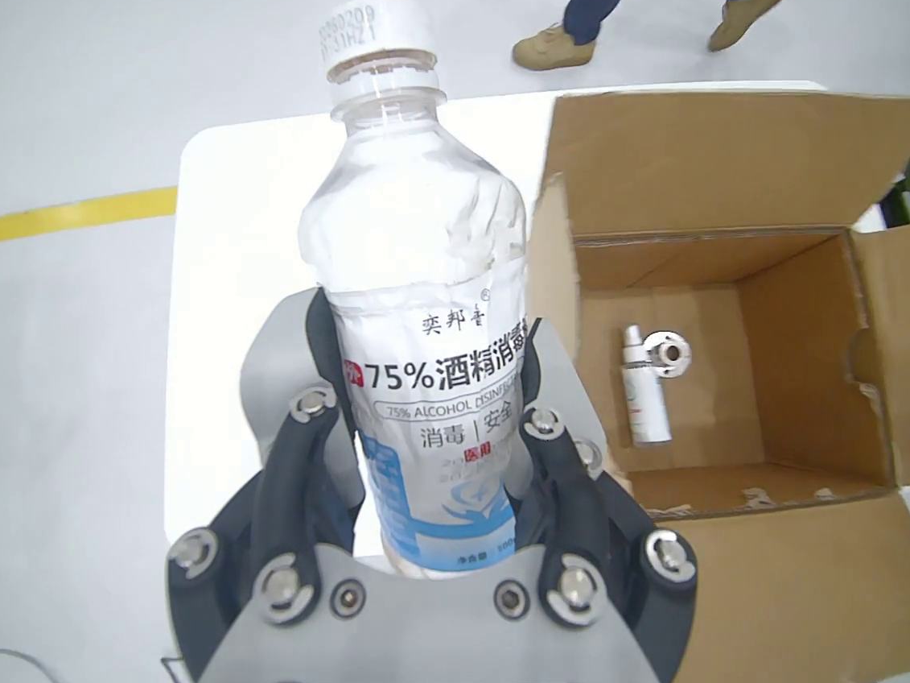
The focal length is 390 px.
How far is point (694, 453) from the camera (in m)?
0.442
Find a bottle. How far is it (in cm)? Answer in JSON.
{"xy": [413, 233], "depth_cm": 9.1}
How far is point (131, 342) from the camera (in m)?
1.119
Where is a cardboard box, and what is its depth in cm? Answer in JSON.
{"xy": [710, 209], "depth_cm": 30.7}
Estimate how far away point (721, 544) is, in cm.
25.8
